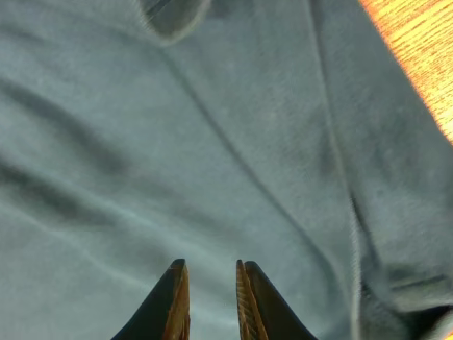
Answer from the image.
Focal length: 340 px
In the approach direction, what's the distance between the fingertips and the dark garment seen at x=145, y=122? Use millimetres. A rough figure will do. ~81 mm
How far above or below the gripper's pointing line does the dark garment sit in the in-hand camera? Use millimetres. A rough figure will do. up 16 mm
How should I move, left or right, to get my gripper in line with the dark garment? left
